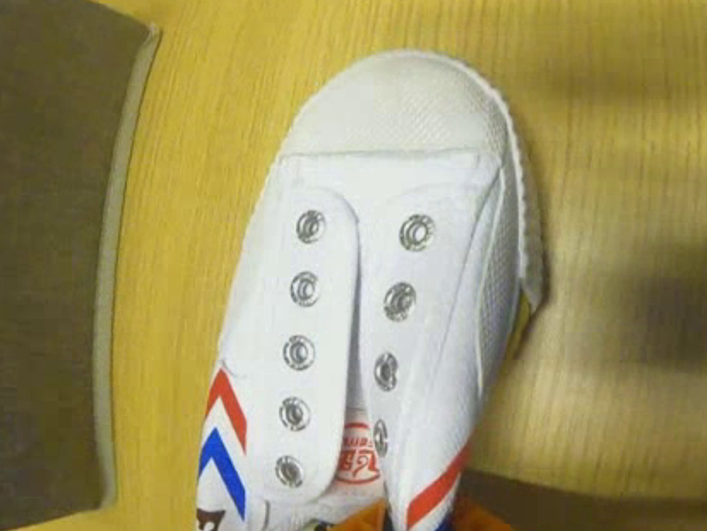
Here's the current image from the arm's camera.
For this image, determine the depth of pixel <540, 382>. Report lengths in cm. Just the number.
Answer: 16.7
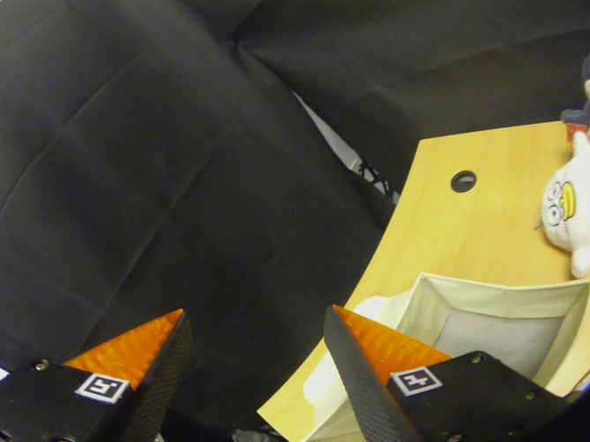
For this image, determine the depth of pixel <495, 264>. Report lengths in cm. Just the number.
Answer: 38.1
